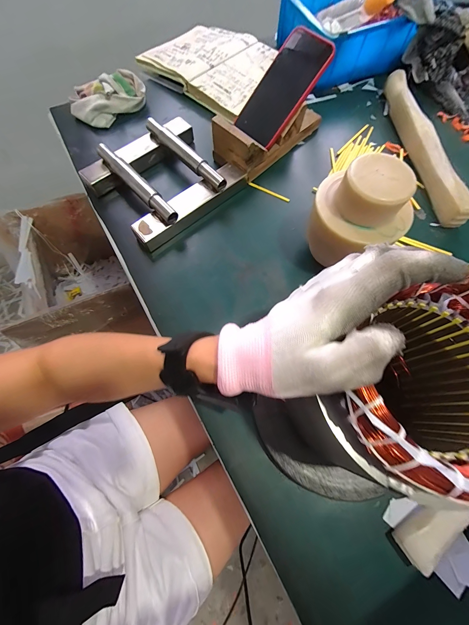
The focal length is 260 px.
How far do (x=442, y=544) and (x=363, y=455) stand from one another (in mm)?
184

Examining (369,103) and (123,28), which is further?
(123,28)

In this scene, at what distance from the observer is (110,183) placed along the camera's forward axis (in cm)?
40.3

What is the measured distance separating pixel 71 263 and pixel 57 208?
0.221 meters

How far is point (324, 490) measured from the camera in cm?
26.5

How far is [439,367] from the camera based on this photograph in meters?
0.227

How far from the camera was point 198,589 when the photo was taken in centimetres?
37.6

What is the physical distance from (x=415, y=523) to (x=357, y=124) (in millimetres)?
613

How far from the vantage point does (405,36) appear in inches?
19.29

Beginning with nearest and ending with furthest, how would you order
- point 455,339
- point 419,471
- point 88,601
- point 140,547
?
1. point 419,471
2. point 455,339
3. point 88,601
4. point 140,547

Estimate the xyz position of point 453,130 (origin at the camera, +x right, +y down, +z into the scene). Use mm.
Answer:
(410, -340, 478)

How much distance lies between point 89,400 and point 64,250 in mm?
830

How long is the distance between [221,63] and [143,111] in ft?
0.612

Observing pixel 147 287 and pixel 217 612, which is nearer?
pixel 147 287

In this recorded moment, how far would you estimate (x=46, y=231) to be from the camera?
2.668 ft

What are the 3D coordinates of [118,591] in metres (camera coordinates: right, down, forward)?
(-0.151, 0.364, 0.334)

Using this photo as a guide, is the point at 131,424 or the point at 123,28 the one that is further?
the point at 123,28

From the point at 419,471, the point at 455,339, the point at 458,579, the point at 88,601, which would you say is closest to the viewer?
the point at 419,471

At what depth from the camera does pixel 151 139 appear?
425 mm

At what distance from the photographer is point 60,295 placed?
92.2 centimetres

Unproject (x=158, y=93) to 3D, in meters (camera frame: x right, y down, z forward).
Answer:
(-0.150, -0.435, 0.509)

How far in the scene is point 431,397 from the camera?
23.4 cm

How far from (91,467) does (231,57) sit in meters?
0.797
